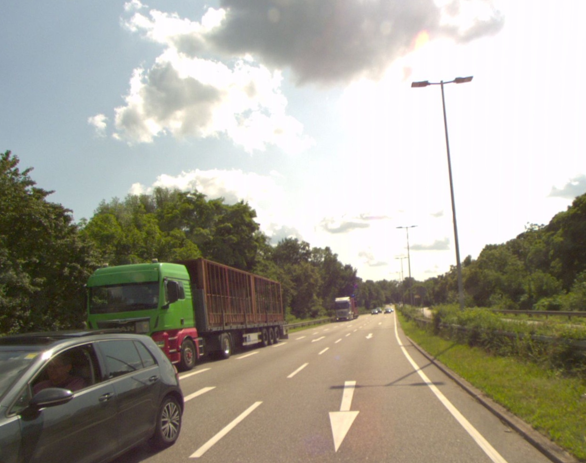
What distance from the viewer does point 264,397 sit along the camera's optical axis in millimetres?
8432

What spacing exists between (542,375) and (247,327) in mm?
14410

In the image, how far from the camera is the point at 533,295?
1819 inches

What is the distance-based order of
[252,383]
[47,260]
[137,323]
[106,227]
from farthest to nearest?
[106,227] > [47,260] > [137,323] > [252,383]

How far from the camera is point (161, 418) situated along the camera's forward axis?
4988 millimetres

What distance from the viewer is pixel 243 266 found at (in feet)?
139

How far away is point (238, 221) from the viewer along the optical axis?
47.0 m

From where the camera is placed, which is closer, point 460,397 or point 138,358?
point 138,358

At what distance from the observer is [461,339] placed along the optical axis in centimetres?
1425

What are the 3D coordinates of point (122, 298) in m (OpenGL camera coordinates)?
(-5.37, -2.26, -14.45)

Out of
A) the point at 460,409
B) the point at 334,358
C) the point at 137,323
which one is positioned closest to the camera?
the point at 460,409

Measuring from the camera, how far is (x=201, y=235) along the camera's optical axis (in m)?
39.4

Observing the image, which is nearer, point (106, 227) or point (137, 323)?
point (137, 323)

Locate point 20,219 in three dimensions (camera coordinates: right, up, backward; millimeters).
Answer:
(-10468, 257, -18786)

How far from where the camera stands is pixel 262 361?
15.7 meters

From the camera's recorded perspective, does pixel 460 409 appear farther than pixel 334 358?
No

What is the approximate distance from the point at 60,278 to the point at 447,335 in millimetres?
16760

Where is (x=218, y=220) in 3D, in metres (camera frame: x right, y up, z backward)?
(-6.73, 0.75, -42.87)

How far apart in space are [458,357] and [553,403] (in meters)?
6.33

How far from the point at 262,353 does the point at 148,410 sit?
48.2ft

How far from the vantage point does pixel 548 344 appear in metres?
7.76

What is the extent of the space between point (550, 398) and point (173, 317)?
10.6 meters

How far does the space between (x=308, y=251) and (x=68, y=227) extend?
5533 cm
